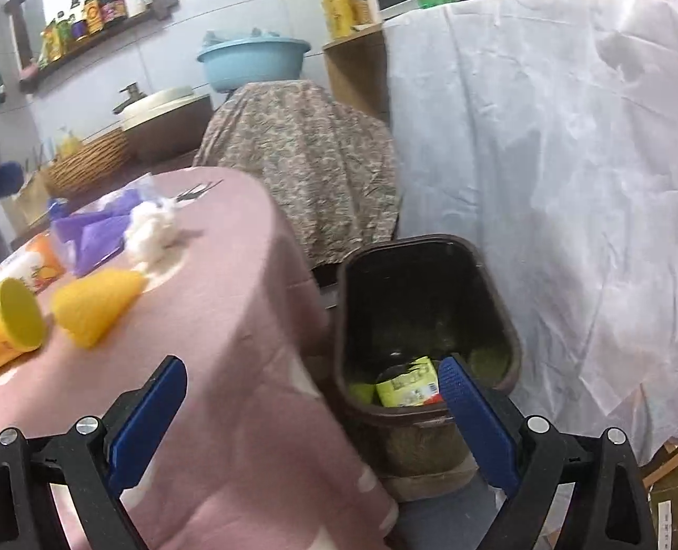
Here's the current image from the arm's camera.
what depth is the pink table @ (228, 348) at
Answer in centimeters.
about 17.2 centimeters

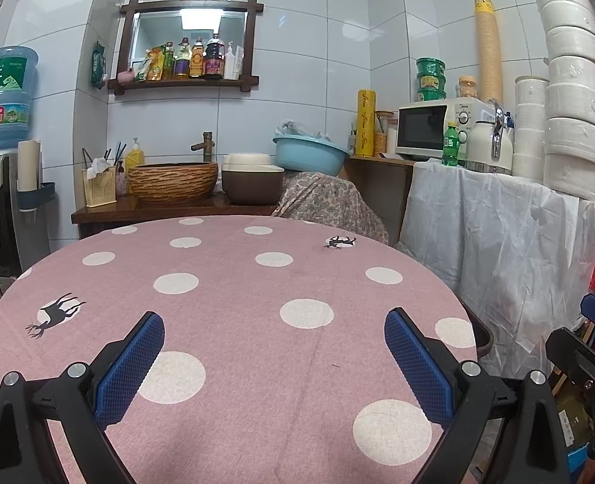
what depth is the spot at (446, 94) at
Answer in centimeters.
about 109.6 centimeters

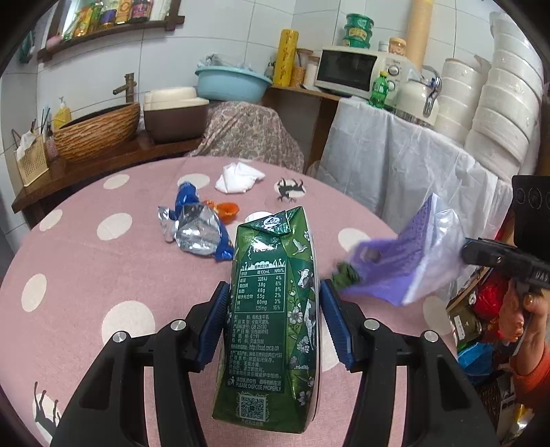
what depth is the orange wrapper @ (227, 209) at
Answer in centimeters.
about 31.6 centimeters

